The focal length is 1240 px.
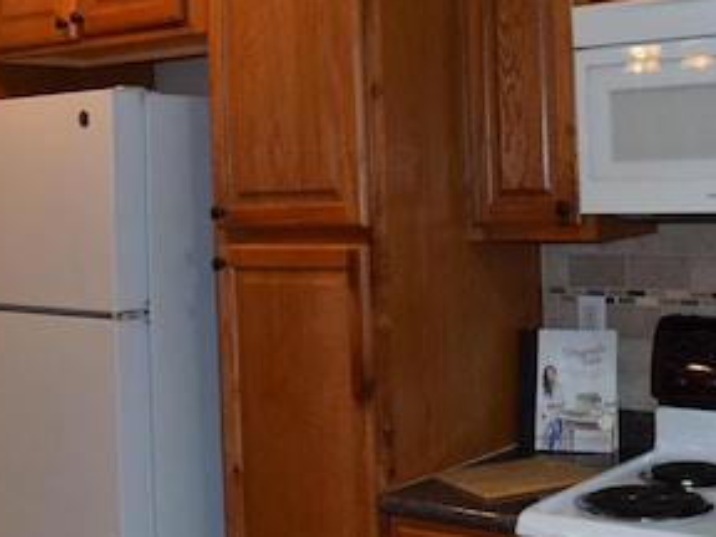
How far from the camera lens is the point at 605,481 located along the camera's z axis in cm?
249

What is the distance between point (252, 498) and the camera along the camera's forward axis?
2711 mm

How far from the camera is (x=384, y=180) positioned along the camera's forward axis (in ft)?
8.01

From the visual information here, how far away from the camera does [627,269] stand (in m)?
2.82

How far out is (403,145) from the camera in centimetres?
249

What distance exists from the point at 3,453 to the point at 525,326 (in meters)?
1.26

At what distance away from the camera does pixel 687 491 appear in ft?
7.88

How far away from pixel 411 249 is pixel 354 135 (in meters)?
0.26

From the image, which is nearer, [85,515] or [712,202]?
[712,202]

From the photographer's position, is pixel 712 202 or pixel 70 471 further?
pixel 70 471

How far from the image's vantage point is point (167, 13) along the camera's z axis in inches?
110

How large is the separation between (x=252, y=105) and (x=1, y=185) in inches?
27.9

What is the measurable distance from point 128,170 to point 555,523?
3.84 ft

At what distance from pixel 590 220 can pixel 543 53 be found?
14.0 inches

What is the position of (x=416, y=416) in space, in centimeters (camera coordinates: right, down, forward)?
(12, 30, 256)

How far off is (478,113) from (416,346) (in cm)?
52

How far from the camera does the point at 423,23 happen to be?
254 centimetres

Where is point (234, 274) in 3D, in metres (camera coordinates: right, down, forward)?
(-0.26, 0.01, 2.70)

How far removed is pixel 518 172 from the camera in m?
2.59

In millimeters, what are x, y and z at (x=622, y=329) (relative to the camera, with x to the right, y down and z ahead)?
(605, 138, 2838)

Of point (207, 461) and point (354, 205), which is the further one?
point (207, 461)
